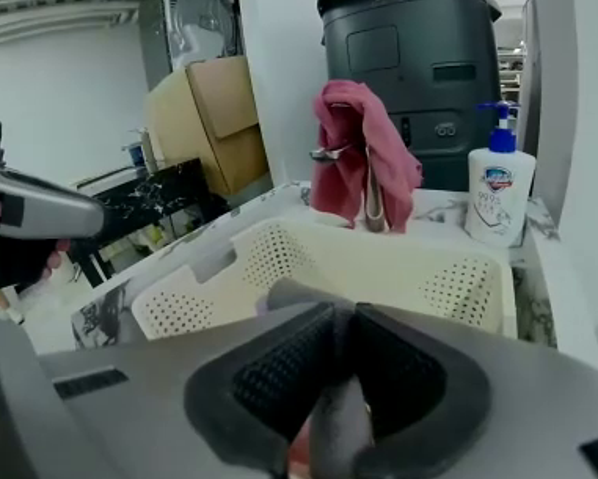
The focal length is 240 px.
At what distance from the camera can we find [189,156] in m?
0.883

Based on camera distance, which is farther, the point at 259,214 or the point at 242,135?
the point at 242,135

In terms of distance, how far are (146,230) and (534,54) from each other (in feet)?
6.205

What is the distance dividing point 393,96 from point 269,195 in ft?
1.494

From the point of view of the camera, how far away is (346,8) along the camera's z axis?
1.558ft

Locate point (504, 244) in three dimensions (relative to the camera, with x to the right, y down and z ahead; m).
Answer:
(0.238, 0.016, 0.218)

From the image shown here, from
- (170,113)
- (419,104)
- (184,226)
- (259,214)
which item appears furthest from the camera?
(184,226)

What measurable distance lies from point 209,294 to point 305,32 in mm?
960

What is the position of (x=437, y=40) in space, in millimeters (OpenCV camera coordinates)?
(337, -503, 400)

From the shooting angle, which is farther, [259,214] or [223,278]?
[259,214]

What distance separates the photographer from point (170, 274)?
30.9 cm

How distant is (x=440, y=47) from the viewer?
40.7 cm

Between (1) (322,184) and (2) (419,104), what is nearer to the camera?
(1) (322,184)

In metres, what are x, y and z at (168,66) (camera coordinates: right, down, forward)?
(-0.838, -0.976, 1.144)

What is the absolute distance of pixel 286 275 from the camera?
446 mm

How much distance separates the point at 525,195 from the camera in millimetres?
180

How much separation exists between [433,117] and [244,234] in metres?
0.563

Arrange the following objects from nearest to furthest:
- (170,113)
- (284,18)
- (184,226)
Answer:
(284,18) → (170,113) → (184,226)

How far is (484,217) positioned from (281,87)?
771 mm

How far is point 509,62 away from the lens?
2952 mm

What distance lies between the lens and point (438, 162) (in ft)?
1.871

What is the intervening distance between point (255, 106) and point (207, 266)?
26.83 inches

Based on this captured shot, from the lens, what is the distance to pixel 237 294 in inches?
14.97
